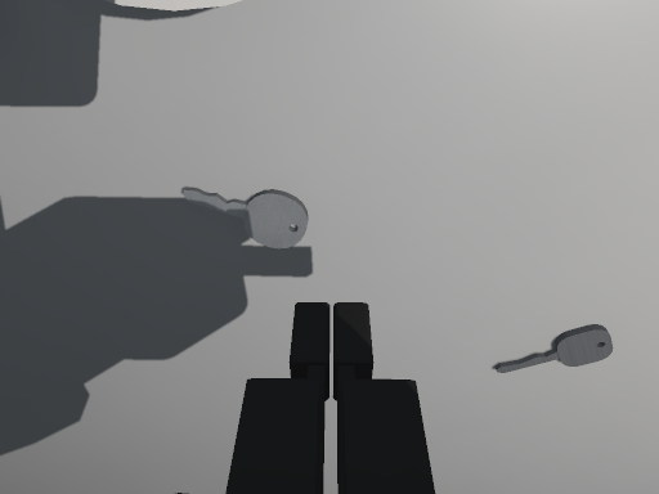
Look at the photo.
how far is it the surface at <234, 124> to the key at <260, 215>
(in centimeters) Tell me briefly.
Estimated: 3.8 centimeters.

how far is it the surface at <204, 436> to the surface at <480, 309>
(in centimeters) Tell me briefly.
Estimated: 20.2 centimeters.

how far is it the surface at <639, 353> to the surface at <74, 304>
(in centimeters) Tell me briefly.
Estimated: 29.3 centimeters.

